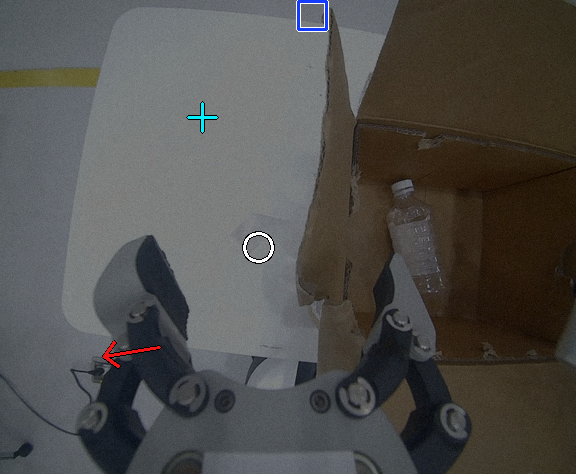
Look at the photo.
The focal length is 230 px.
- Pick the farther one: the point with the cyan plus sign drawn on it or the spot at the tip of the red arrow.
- The spot at the tip of the red arrow is deeper.
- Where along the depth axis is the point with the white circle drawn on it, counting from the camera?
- The point with the white circle drawn on it sits about 36.9 centimeters away.
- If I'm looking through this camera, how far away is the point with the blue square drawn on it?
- Close to 103.8 centimeters.
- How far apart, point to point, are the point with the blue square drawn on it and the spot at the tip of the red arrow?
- It comes to 184.5 centimeters.
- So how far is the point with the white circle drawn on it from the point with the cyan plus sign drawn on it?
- Best guess: 24.0 centimeters.
